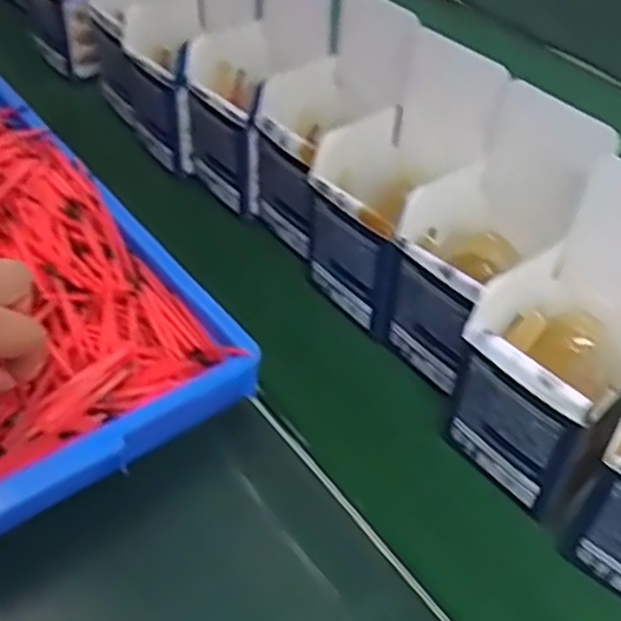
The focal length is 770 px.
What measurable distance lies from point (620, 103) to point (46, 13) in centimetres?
61.1

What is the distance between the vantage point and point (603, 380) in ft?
1.431

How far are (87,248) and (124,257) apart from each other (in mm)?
25

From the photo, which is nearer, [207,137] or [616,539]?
[616,539]

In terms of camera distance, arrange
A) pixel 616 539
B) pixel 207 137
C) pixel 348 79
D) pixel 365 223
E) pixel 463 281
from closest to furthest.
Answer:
pixel 616 539, pixel 463 281, pixel 365 223, pixel 348 79, pixel 207 137

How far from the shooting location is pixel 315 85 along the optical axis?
59.5 cm

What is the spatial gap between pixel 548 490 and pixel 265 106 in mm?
335

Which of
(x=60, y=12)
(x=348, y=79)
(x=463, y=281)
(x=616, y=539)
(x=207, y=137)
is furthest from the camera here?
(x=60, y=12)

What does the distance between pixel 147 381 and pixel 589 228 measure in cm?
27.6

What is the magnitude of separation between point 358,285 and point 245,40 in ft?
0.817

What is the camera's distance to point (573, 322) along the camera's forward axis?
445 mm

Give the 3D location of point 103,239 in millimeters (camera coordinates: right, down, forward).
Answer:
(-145, -49, 541)

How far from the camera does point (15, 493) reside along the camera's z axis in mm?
395

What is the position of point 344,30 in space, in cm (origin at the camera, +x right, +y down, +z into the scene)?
(2.6, -21.0, 57.6)

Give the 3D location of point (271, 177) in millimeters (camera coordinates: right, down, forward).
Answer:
(-31, -107, 620)

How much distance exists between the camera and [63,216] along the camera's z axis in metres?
0.528

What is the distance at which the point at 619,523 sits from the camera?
1.280 feet

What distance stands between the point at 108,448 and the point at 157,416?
0.103ft

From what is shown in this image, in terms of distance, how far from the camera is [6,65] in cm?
79.5

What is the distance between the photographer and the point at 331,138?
52.3 centimetres

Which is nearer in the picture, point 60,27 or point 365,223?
point 365,223

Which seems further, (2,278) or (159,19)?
(159,19)

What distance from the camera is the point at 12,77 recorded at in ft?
2.582
